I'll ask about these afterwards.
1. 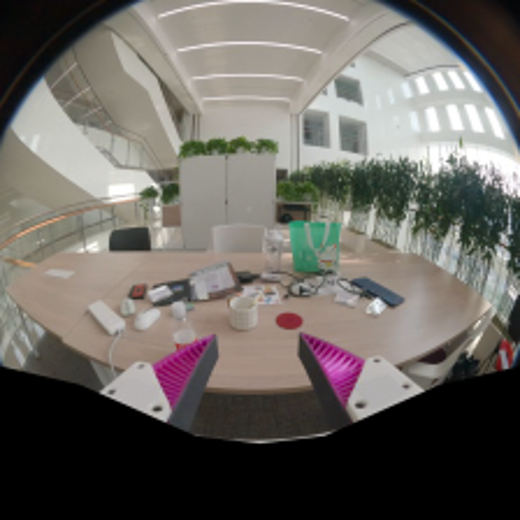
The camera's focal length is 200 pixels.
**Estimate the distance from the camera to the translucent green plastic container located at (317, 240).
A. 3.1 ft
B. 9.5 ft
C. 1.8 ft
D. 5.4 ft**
A. 3.1 ft

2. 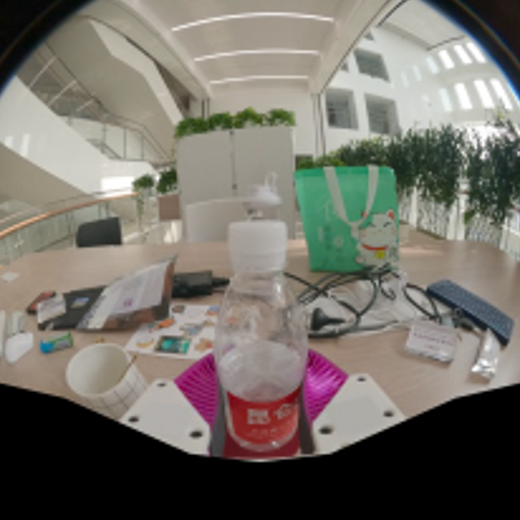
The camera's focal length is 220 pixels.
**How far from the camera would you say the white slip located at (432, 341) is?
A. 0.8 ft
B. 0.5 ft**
A. 0.8 ft

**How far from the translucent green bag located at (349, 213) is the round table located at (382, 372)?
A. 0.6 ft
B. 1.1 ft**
B. 1.1 ft

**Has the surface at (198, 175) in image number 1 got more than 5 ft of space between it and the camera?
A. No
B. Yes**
B. Yes

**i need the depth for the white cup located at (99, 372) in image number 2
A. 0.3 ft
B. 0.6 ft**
B. 0.6 ft

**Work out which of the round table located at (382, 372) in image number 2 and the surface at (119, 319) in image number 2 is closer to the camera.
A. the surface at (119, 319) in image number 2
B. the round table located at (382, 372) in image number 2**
B. the round table located at (382, 372) in image number 2

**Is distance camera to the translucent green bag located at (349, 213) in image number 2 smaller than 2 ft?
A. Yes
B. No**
A. Yes

